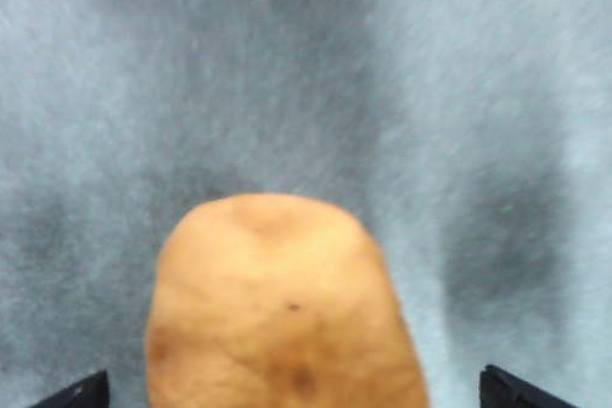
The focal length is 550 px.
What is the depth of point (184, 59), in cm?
16.1
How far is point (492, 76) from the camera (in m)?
0.169
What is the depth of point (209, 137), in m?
0.161
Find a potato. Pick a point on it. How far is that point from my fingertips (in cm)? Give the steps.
Where the fingertips would meet: pixel (296, 386), depth ≈ 13.3 cm
Potato: pixel (285, 389), depth ≈ 11.5 cm
Ahead = object depth − fingertip depth = 11.5 − 13.3 = -1.8 cm
Right of the fingertips ≈ -0.2 cm
Down from the fingertips ≈ -0.3 cm
Straight-line distance = √(ahead² + right² + down²) = √((-1.8)² + (-0.2)² + (-0.3)²) = 1.8 cm
